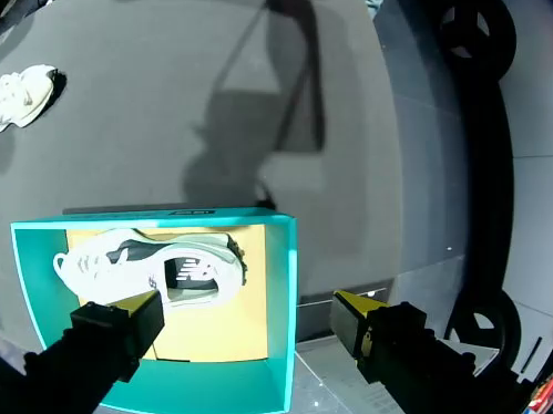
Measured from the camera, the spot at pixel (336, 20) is 38 cm away.
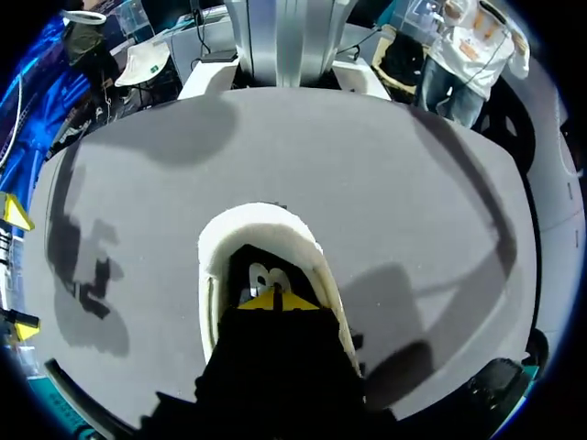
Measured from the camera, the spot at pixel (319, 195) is 20 cm away.
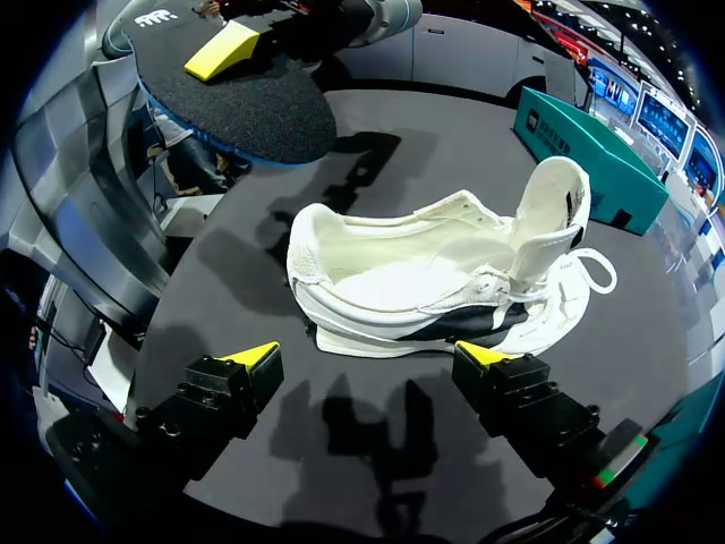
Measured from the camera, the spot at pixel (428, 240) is 18 cm away.
